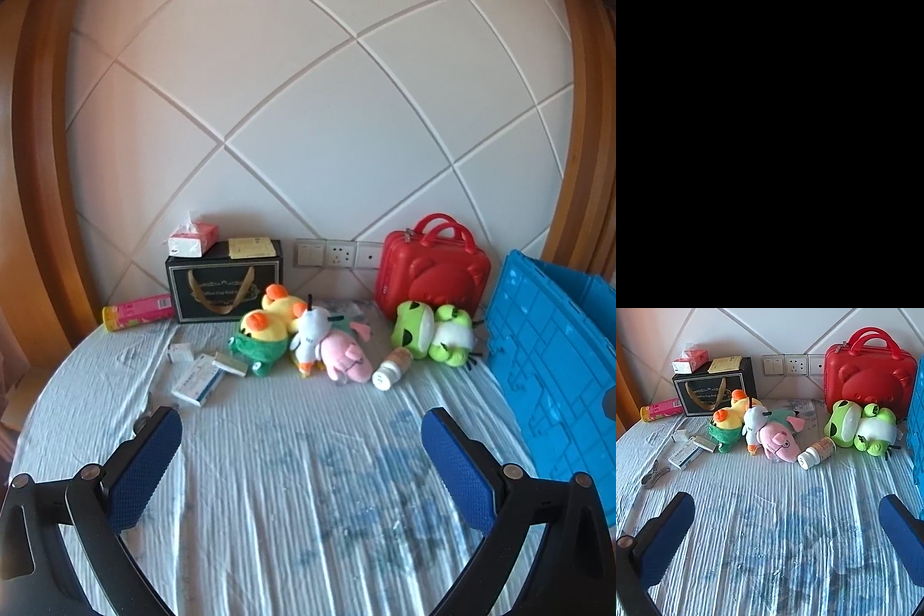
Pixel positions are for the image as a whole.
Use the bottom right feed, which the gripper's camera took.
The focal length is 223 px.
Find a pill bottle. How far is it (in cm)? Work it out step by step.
Location: (816, 453)
Edges: (799, 464), (833, 442)
Size in pixels = √((833 - 799)² + (464 - 442)²) = 40 px
Actual size ≈ 11.2 cm
Depth = focal length × actual size / size in pixels = 223 × 11.2 / 40 = 62.4 cm
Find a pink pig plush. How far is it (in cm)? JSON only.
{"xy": [778, 440], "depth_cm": 58.0}
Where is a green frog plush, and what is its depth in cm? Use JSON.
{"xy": [861, 426], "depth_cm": 60.4}
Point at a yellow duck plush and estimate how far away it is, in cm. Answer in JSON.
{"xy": [727, 422], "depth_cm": 64.4}
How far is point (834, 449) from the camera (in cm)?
61.1
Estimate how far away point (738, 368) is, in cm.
70.0
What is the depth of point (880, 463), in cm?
59.1
